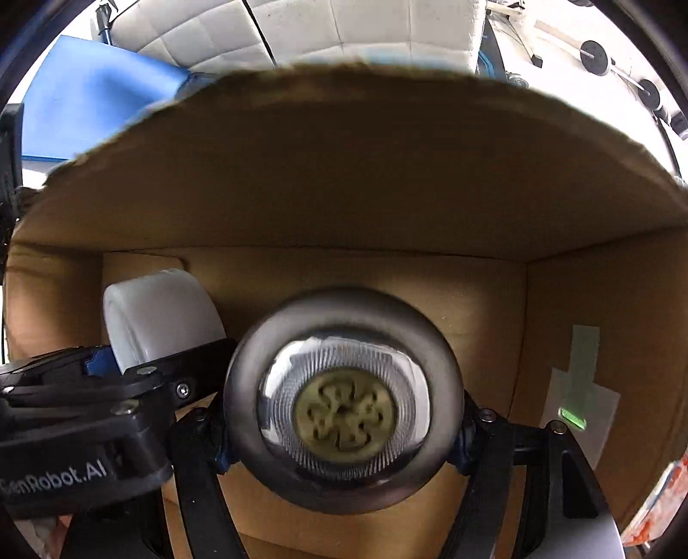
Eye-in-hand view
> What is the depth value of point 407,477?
about 6.1 cm
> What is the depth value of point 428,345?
about 6.8 cm
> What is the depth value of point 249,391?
about 6.8 cm
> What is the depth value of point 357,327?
about 6.9 cm
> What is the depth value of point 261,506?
about 12.4 cm
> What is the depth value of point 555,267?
about 8.6 cm
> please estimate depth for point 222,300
about 12.5 cm
